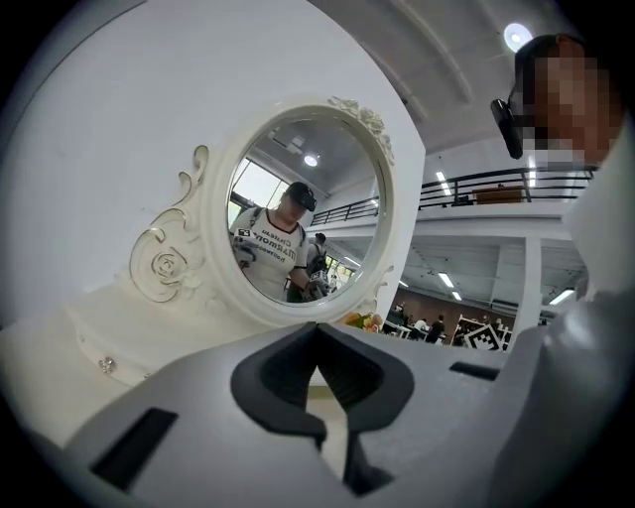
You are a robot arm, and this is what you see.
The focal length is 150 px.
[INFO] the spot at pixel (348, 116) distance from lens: 34.7 centimetres
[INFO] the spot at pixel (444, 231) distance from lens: 190.4 centimetres
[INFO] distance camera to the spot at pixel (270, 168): 30.4 centimetres
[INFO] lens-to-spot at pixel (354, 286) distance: 42.4 centimetres
